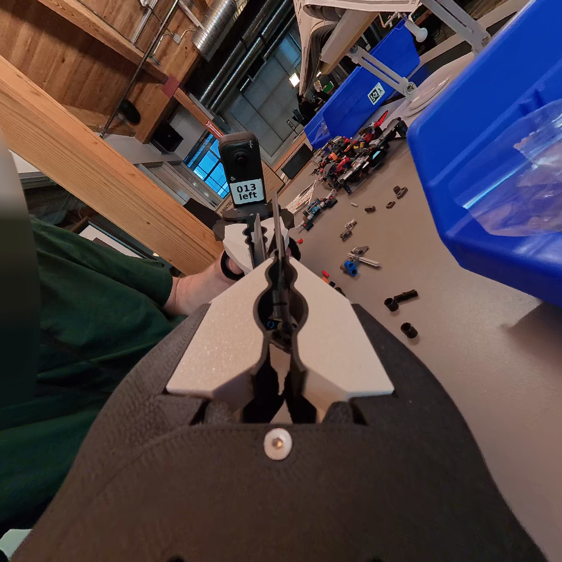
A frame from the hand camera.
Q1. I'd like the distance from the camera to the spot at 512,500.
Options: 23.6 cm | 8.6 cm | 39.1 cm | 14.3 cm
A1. 8.6 cm

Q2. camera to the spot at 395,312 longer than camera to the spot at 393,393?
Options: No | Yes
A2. Yes

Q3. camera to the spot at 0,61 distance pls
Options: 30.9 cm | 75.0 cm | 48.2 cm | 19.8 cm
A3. 75.0 cm

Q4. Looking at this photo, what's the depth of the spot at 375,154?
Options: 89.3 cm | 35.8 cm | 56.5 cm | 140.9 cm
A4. 35.8 cm

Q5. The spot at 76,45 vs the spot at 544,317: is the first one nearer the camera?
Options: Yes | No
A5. No

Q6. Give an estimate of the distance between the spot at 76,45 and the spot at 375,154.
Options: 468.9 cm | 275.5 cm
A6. 468.9 cm

